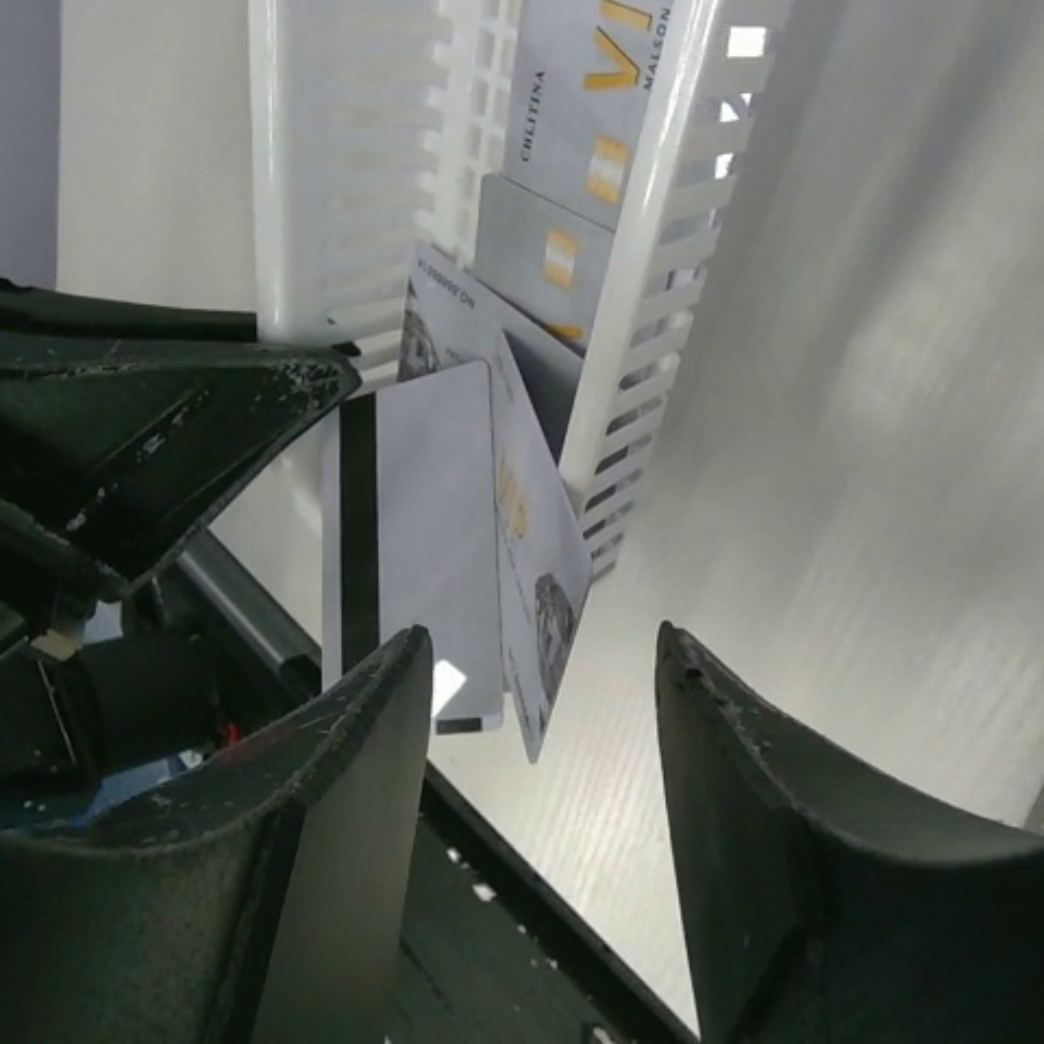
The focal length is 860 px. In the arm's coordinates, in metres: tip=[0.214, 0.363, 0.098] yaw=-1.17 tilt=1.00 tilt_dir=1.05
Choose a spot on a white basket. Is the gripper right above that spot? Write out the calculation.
White basket: at (379, 96)
Where the gripper would land: (780, 578)
Error right in the picture ≈ -0.069 m
Error up in the picture ≈ 0.112 m
Picture right, in the arm's axes = (cos(yaw), sin(yaw)) = (cos(-1.17), sin(-1.17)) = (0.390, -0.921)
Picture up, in the arm's axes = (-sin(yaw), cos(yaw)) = (0.921, 0.390)
Move = error right × picture right + error up × picture up = -0.069 × (0.390, -0.921) + 0.112 × (0.921, 0.390) = (0.076, 0.107) m
Target = tip + move = (0.214, 0.363) + (0.076, 0.107) = (0.290, 0.470) m
Length of the move = √(0.076² + 0.107²) = 0.131 m
Lined up (within 0.02 m)? 0.131 ≥ 0.02, so no
